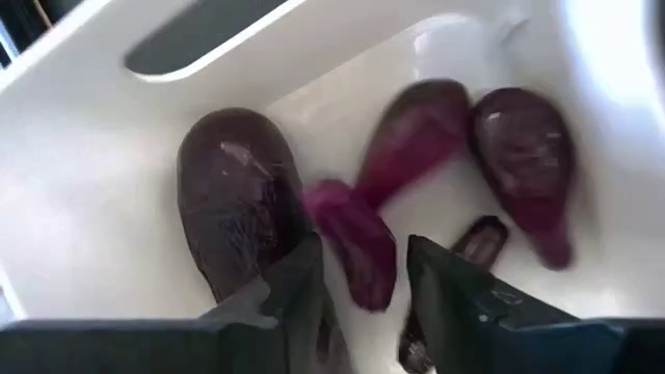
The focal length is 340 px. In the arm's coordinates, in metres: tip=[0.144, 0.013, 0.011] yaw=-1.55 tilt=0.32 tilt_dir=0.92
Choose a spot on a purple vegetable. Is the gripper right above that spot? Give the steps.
Purple vegetable: pixel (351, 226)
Going straight down, the gripper lands at: (366, 250)
Gap right in the picture ≈ -0.004 m
Gap up in the picture ≈ 0.008 m
Picture right, in the arm's axes = (cos(yaw), sin(yaw)) = (cos(-1.55), sin(-1.55)) = (0.021, -1.000)
Picture up, in the arm's axes = (-sin(yaw), cos(yaw)) = (1.000, 0.021)
Move = gap right · picture right + gap up · picture up = -0.004 · (0.021, -1.000) + 0.008 · (1.000, 0.021) = (0.008, 0.004) m
Target = tip + move = (0.144, 0.013) + (0.008, 0.004) = (0.152, 0.017) m
Distance to move = √(0.008² + 0.004²) = 0.009 m
Lined up (within 0.02 m)? 0.009 < 0.02, so yes
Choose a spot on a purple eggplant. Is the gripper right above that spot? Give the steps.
Purple eggplant: pixel (430, 103)
Going straight down, the gripper lands at: (366, 250)
Gap right in the picture ≈ 0.019 m
Gap up in the picture ≈ 0.048 m
Picture right, in the arm's axes = (cos(yaw), sin(yaw)) = (cos(-1.55), sin(-1.55)) = (0.021, -1.000)
Picture up, in the arm's axes = (-sin(yaw), cos(yaw)) = (1.000, 0.021)
Move = gap right · picture right + gap up · picture up = 0.019 · (0.021, -1.000) + 0.048 · (1.000, 0.021) = (0.048, -0.018) m
Target = tip + move = (0.144, 0.013) + (0.048, -0.018) = (0.192, -0.005) m
Distance to move = √(0.048² + (-0.018)²) = 0.051 m
Lined up (within 0.02 m)? 0.051 ≥ 0.02, so no
